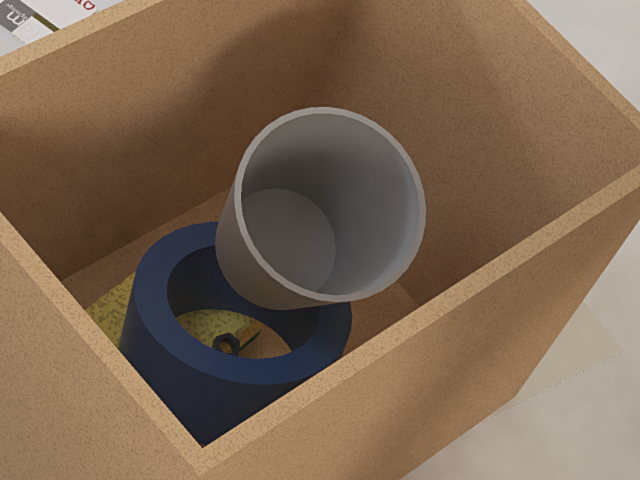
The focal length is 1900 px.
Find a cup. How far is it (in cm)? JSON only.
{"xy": [320, 212], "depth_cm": 93.8}
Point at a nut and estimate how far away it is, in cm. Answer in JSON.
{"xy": [228, 340], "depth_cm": 96.7}
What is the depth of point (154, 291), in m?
0.909
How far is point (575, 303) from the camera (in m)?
0.962
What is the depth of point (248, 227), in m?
0.925
